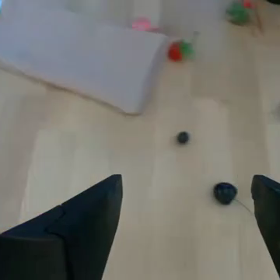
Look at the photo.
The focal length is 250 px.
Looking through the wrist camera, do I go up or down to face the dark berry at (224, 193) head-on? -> down
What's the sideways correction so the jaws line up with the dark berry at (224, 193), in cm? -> 5.5 to the right
